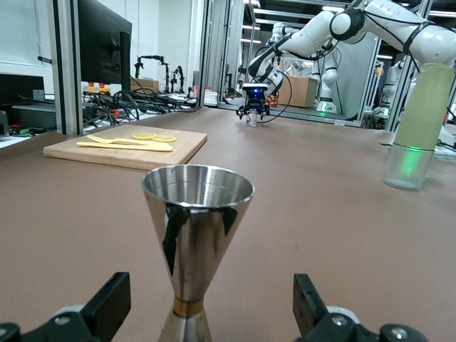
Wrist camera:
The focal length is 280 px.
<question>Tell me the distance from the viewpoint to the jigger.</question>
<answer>0.100 m.</answer>
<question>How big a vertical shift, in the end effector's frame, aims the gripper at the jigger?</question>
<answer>Up 0.052 m.</answer>
